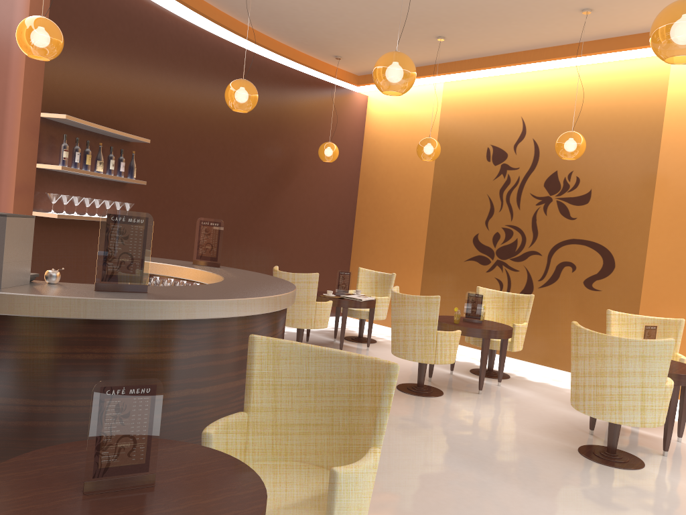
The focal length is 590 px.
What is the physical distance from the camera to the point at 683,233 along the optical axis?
6.47 m

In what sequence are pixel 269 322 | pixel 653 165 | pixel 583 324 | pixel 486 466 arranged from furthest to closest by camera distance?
pixel 583 324
pixel 653 165
pixel 486 466
pixel 269 322

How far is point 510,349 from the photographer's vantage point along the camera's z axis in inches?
271

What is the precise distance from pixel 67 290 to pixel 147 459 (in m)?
1.36

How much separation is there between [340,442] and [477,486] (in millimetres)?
1577

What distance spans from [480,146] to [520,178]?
31.4 inches

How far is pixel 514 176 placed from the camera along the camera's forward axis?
7934 mm

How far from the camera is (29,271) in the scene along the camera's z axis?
2947 millimetres

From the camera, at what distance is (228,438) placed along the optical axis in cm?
254

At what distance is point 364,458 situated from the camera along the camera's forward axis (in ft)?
7.46

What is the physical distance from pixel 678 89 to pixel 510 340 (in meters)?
3.34

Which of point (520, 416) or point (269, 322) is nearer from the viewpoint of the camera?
point (269, 322)

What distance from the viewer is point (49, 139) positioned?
5.35 m

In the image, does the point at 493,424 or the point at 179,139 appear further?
the point at 179,139

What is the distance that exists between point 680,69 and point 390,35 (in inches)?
131

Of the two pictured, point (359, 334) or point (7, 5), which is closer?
point (7, 5)

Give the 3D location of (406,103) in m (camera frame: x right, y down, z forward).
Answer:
(1.00, -2.40, 9.28)

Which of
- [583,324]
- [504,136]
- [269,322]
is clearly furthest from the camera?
[504,136]

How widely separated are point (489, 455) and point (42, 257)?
423cm

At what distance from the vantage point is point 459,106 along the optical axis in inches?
338

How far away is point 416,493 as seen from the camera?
11.8ft

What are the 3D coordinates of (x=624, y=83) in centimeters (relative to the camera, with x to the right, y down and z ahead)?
(331, -204, 697)

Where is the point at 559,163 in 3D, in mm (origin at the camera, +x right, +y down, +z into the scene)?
(2728, -1188, 7501)
